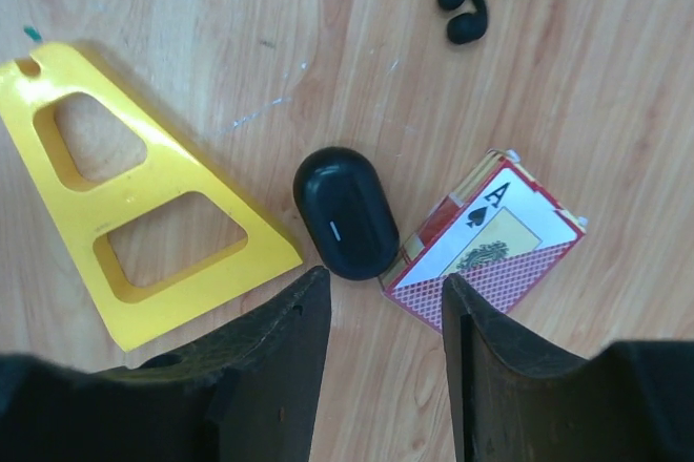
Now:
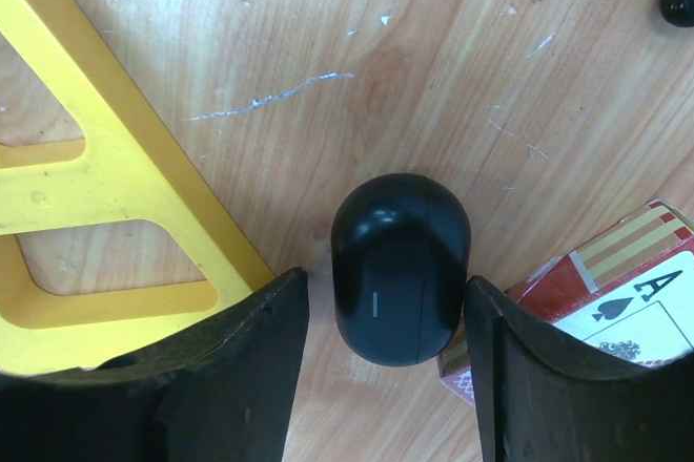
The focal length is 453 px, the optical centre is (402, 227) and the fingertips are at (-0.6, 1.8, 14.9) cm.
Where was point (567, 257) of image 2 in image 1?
[447, 196]
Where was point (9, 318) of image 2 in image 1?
[121, 297]
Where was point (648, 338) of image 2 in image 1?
[509, 236]
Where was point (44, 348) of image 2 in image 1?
[144, 317]
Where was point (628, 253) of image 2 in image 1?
[477, 180]
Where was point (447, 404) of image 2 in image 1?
[400, 337]
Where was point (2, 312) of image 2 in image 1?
[116, 293]
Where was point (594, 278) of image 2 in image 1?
[461, 199]
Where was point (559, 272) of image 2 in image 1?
[444, 204]
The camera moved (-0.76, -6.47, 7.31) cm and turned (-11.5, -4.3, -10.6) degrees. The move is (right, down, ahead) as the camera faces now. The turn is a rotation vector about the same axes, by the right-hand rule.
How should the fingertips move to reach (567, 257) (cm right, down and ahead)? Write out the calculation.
In image 1: (447, 196)
Lens distortion: small
Without the rotation = (447, 196) rotated by (11.5, 4.3, 10.6) degrees = (497, 114)
Shift in y = 114 − 257 = -143 px
Pixels from centre = 114 − 227 = -113 px
Depth = (focal length × move down − pixels from centre × move ahead) ÷ shift = (453 × (-6.47) − (-113) × 7.31) ÷ (-143) = (-2930.91 − (-826.03)) ÷ (-143) = -2104.88 ÷ (-143) = 14.7 cm
Right of the camera = (x − centre x) × depth ÷ focal length = (567 − 402) × 14.7 ÷ 453 = 5.4 cm
Down from the camera = (y − centre y) × depth ÷ focal length = (257 − 227) × 14.7 ÷ 453 = 1.0 cm
From the fingertips = (right, down, depth) − fingertips = (5.4, 1.0, 14.7) − (-0.6, 1.8, 14.9) = (6.0, -0.8, -0.2) cm
Would closing now pinch that exact spot? no
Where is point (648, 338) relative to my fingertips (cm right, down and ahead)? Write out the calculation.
In image 1: (509, 236)
Lens distortion: small
Without the rotation = (509, 236) rotated by (11.5, 4.3, 10.6) degrees = (552, 168)
Shift in y = 168 − 338 = -170 px
Pixels from centre = 168 − 227 = -59 px
Depth = (focal length × move down − pixels from centre × move ahead) ÷ shift = (453 × (-6.47) − (-59) × 7.31) ÷ (-170) = (-2930.91 − (-431.29)) ÷ (-170) = -2499.62 ÷ (-170) = 14.7 cm
Right of the camera = (x − centre x) × depth ÷ focal length = (648 − 402) × 14.7 ÷ 453 = 8.0 cm
Down from the camera = (y − centre y) × depth ÷ focal length = (338 − 227) × 14.7 ÷ 453 = 3.6 cm
From the fingertips = (right, down, depth) − fingertips = (8.0, 3.6, 14.7) − (-0.6, 1.8, 14.9) = (8.6, 1.8, -0.2) cm
Would closing now pinch that exact spot? no
